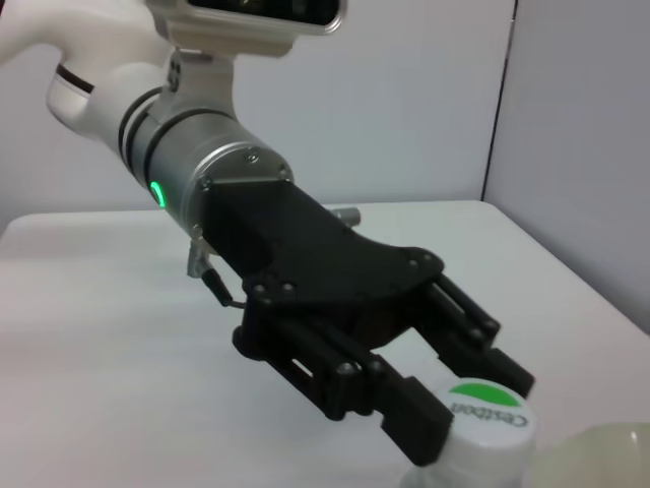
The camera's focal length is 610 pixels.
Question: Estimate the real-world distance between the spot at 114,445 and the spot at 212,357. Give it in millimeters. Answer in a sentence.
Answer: They're about 110 mm apart.

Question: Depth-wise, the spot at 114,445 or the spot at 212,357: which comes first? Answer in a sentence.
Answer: The spot at 114,445 is nearer.

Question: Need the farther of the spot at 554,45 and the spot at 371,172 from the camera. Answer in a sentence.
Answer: The spot at 371,172 is more distant.

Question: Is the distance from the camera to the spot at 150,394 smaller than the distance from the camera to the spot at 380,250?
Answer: No

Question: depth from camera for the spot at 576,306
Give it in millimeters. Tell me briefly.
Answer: Close to 604 mm.

